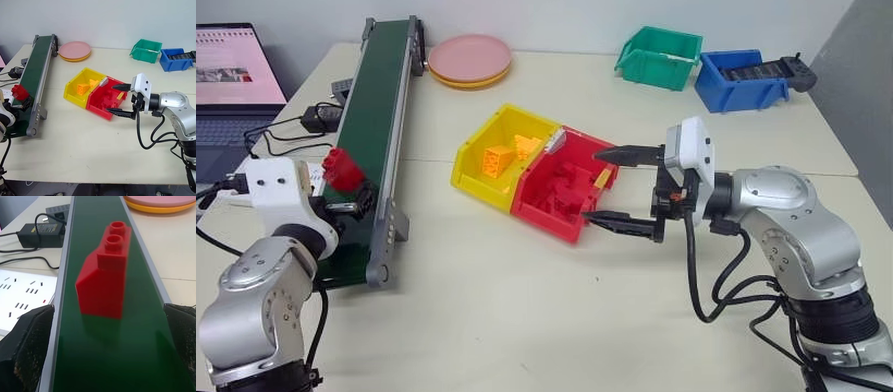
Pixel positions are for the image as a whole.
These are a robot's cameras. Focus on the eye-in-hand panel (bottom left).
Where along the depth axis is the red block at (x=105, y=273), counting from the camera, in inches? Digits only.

3.7

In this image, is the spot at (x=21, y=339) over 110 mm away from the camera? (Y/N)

N

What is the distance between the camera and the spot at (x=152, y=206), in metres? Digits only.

0.381

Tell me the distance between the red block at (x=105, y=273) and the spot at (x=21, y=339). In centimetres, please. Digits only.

5.6

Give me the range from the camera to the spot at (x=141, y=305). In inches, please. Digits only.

5.0

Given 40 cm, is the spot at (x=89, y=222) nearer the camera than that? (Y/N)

Y

